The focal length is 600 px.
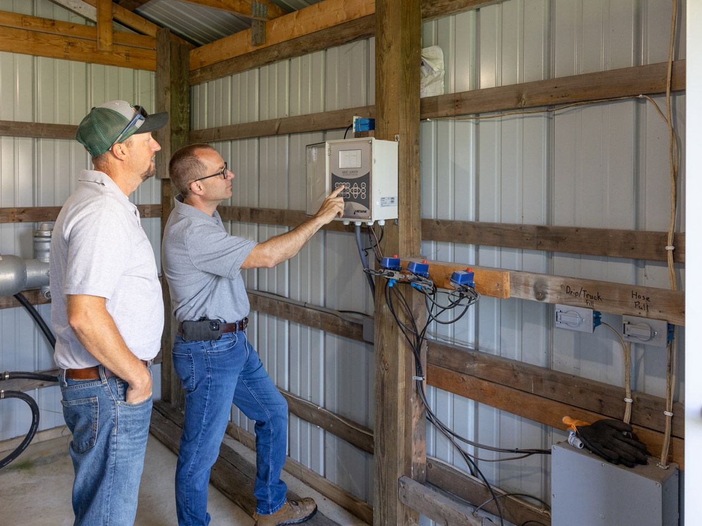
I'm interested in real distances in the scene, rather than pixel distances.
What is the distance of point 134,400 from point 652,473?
1579 mm

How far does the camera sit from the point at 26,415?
4190 mm

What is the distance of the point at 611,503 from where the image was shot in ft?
6.25

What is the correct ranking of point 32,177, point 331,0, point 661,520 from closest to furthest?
point 661,520
point 331,0
point 32,177

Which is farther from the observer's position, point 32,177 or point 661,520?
point 32,177

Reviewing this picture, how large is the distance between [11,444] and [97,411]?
2880mm

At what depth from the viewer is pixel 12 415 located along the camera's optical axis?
413 cm

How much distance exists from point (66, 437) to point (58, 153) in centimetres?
203

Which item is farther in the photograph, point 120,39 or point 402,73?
point 120,39

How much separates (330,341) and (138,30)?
284 cm

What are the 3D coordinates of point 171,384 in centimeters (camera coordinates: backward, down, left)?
(-461, 93, 138)

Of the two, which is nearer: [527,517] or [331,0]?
[527,517]

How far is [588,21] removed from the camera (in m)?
2.10

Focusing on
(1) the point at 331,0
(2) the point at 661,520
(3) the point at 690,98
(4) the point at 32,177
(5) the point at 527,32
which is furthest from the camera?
(4) the point at 32,177

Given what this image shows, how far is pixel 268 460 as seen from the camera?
114 inches

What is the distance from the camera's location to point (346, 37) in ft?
10.1

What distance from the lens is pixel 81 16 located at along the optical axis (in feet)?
13.9

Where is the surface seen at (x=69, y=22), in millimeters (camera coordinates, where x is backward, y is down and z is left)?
(-4158, -1678, 1965)

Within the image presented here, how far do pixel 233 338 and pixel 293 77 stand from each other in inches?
64.3

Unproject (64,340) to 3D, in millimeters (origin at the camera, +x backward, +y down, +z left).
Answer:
(-1829, 238, 875)

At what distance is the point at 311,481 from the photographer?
3.50 m

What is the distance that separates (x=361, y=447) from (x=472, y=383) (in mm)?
882

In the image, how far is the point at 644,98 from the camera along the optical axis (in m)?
1.96
